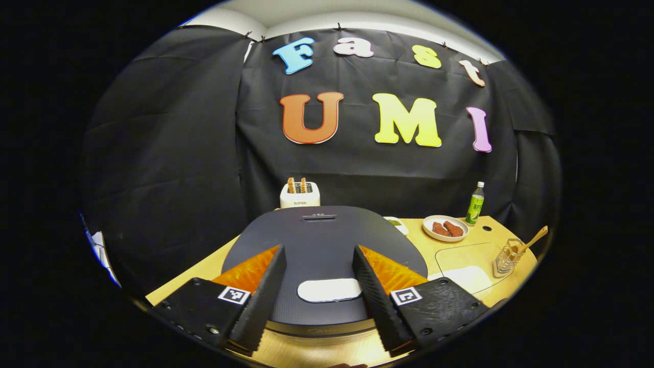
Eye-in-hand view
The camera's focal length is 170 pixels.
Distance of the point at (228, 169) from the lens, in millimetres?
698 millimetres
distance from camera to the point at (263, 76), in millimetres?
653 millimetres
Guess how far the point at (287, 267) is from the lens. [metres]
0.133 metres
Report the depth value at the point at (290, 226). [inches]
8.4 inches
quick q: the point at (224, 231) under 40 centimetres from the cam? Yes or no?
No
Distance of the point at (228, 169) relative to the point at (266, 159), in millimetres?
206 millimetres
